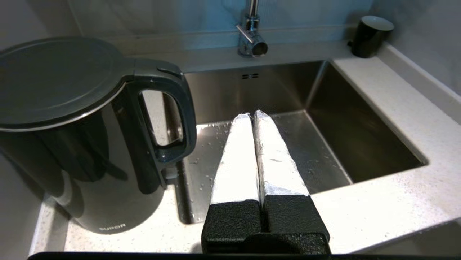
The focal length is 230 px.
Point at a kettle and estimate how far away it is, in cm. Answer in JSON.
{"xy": [77, 137], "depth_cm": 19.9}
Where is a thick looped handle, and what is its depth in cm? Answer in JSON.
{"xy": [159, 77], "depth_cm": 22.6}
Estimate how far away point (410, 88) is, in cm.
63.1
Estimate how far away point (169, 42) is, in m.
0.63
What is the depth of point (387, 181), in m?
0.43
